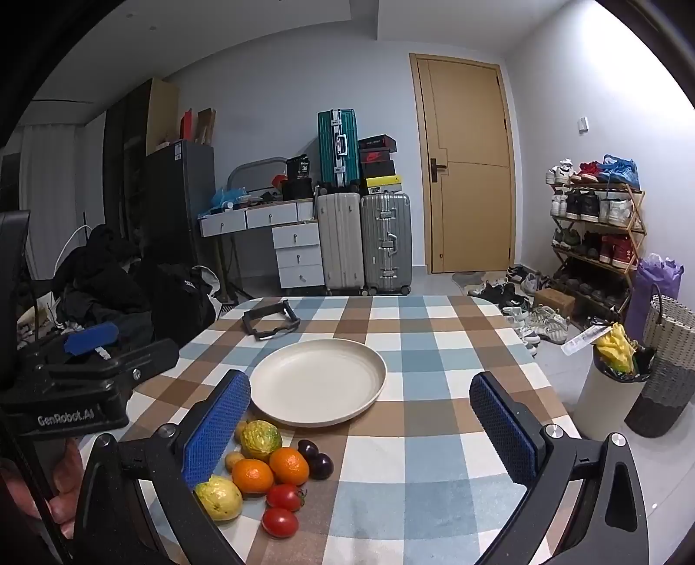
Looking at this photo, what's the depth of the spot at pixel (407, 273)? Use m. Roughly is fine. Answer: 2.1
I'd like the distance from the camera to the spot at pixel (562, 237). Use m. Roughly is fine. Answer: 1.4
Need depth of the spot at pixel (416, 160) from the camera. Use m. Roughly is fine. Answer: 2.1
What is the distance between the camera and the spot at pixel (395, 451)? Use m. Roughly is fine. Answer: 0.3
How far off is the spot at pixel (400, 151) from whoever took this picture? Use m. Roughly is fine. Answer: 2.1
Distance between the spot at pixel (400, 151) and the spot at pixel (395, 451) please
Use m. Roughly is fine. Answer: 2.4
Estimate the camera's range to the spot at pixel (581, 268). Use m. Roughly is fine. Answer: 1.3
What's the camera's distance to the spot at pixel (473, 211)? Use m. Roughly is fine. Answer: 2.3
